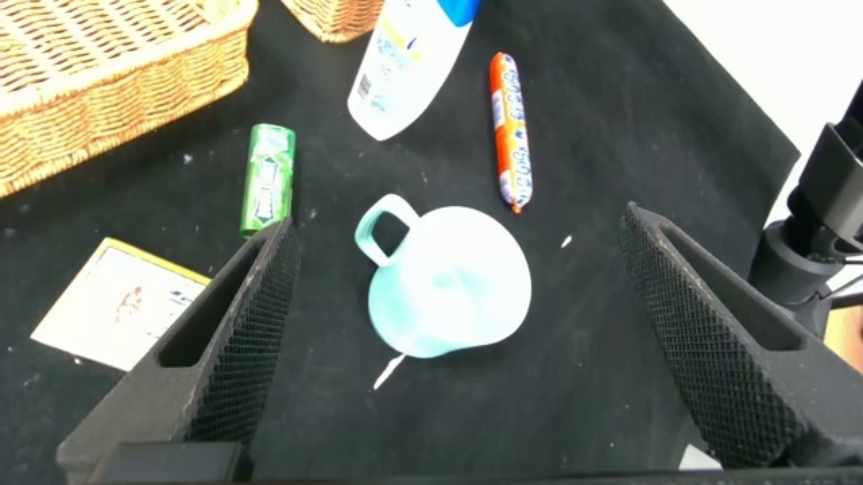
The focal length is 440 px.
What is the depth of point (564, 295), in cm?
37.5
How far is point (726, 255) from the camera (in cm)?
48.8
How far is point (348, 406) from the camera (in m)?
0.273
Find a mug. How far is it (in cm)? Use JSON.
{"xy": [451, 282], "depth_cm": 23.3}
